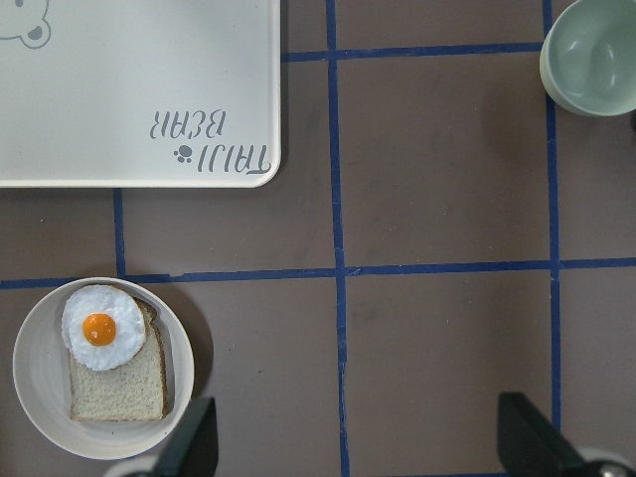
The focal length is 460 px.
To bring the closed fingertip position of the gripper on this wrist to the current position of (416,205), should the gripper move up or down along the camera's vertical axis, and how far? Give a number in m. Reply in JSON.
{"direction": "up", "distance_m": 0.094}

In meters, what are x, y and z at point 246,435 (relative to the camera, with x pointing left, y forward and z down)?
(0.088, 0.525, 0.229)

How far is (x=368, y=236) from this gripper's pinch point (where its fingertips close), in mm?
362

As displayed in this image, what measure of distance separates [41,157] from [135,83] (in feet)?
0.444

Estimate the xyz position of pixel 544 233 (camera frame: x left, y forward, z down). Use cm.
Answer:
(-24.5, 51.2, -0.3)

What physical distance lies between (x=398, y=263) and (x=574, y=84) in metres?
0.271

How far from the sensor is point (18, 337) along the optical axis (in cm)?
49.6

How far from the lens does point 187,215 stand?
51.6cm

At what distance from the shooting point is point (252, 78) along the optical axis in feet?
1.664

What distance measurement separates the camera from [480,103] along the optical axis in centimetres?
50.7

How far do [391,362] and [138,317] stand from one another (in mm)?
282

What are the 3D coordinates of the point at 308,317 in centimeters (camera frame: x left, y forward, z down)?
(1.7, 51.9, 9.3)

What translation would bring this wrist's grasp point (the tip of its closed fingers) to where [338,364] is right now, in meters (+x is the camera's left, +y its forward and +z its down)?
(-0.006, 0.361, 0.086)

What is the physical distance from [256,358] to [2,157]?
366 millimetres

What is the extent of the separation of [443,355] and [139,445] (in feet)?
1.169

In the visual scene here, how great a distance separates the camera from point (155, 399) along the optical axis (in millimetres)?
505

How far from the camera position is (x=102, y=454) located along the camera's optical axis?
510 mm

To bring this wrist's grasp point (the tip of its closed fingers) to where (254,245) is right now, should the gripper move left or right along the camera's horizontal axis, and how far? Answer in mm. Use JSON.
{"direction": "left", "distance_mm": 88}

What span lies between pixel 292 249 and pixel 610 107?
369 millimetres

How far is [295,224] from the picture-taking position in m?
0.515

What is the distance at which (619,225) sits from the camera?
0.510 metres

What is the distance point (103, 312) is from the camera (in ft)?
1.621
